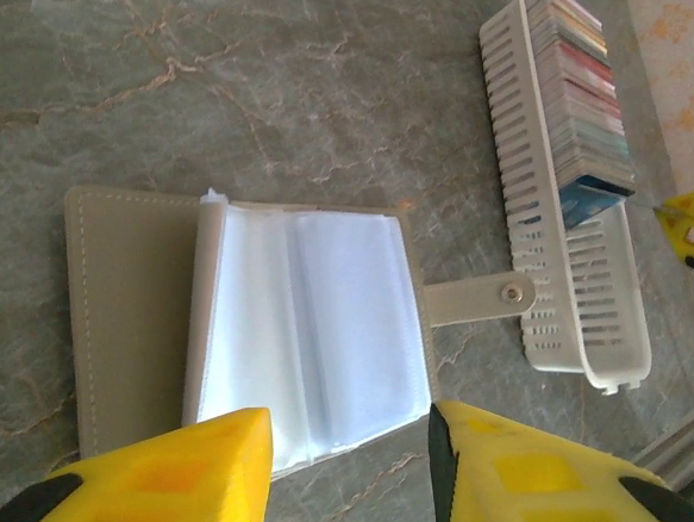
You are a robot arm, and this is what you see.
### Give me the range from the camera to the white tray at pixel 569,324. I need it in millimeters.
262 mm.

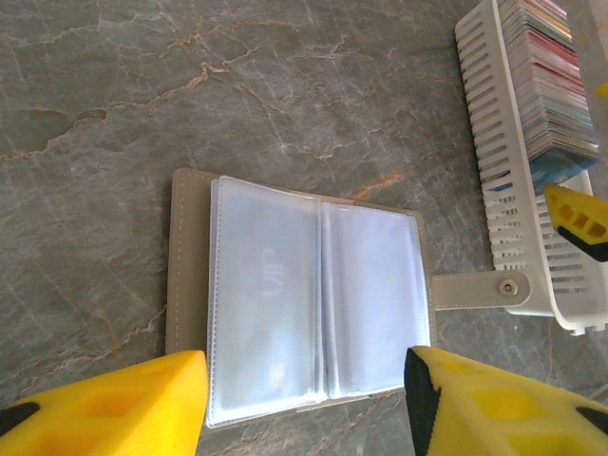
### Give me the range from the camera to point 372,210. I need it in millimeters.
209 mm.

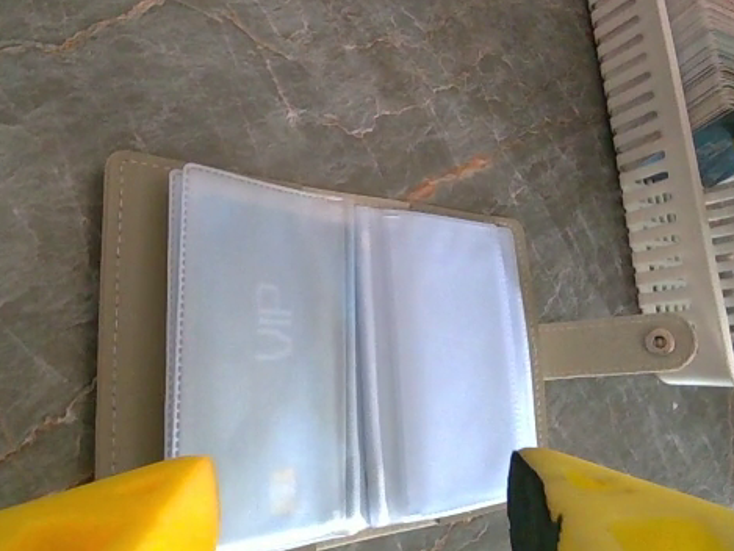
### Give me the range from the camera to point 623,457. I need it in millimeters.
262 mm.

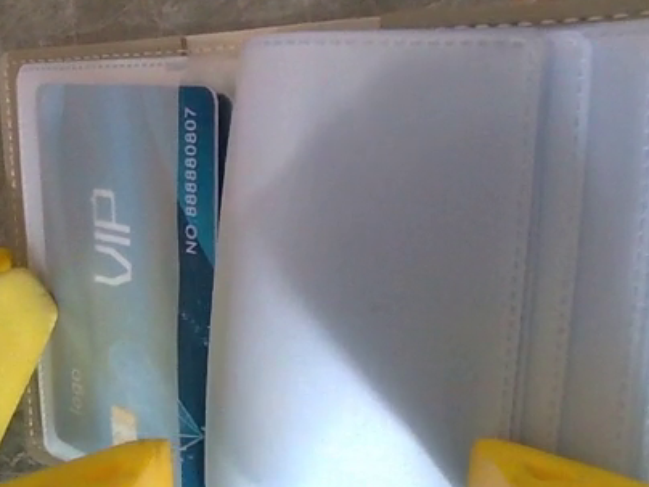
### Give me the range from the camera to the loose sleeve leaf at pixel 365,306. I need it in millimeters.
92 mm.

